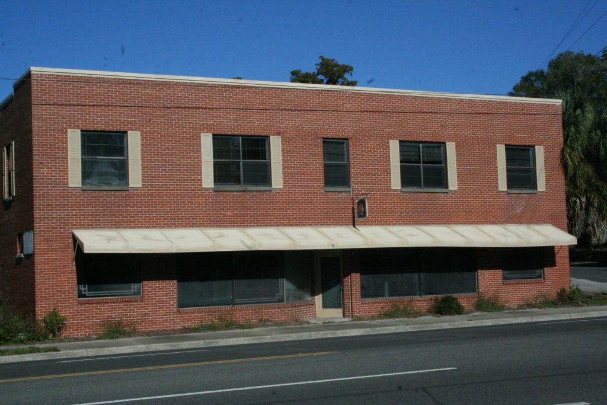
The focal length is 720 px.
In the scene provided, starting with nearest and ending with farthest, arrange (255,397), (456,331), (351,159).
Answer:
(255,397) → (456,331) → (351,159)

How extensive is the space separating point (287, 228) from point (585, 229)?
479 inches

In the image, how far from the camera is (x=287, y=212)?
21688 mm

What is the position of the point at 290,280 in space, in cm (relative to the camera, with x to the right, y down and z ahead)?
(-40, 236, 2178)

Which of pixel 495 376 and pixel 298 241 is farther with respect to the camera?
pixel 298 241

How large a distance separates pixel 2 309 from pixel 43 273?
1.69 meters

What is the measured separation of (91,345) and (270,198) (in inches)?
269

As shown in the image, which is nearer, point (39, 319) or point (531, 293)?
point (39, 319)

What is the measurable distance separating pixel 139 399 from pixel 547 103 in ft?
65.4

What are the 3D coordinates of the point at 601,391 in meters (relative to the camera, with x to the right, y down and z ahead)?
(3.71, 2.36, 9.02)

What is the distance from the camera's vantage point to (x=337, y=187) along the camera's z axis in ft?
73.5

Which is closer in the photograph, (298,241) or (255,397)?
(255,397)

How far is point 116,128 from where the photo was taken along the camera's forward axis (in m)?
20.1

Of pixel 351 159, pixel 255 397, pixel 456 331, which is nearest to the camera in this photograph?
pixel 255 397

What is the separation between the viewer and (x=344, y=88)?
2270cm

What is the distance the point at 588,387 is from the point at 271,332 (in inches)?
429

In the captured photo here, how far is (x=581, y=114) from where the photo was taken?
27375mm

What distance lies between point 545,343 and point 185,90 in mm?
12124

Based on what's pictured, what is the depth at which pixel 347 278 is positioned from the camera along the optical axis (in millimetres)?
22312

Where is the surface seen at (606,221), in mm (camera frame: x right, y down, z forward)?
(11130, 696, 26562)

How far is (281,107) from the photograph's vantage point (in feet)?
71.7

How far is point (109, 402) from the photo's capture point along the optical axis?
9102mm

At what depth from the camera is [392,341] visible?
15914mm
